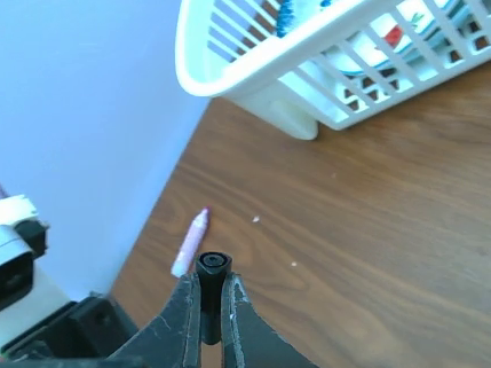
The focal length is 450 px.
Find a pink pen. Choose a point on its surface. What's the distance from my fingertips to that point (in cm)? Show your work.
Where the fingertips would meet: pixel (212, 286), depth: about 14.9 cm
Pink pen: pixel (198, 227), depth: about 60.0 cm
Ahead = object depth - fingertip depth = 60.0 - 14.9 = 45.1 cm
Right of the fingertips: about -2.2 cm
Down from the fingertips: about -2.3 cm
Straight-line distance = sqrt(ahead^2 + right^2 + down^2) = sqrt(45.1^2 + (-2.2)^2 + (-2.3)^2) = 45.2 cm
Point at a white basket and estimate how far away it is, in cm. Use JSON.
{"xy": [282, 78], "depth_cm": 39.7}
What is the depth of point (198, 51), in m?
0.490
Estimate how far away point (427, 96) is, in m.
0.431
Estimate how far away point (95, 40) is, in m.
0.620
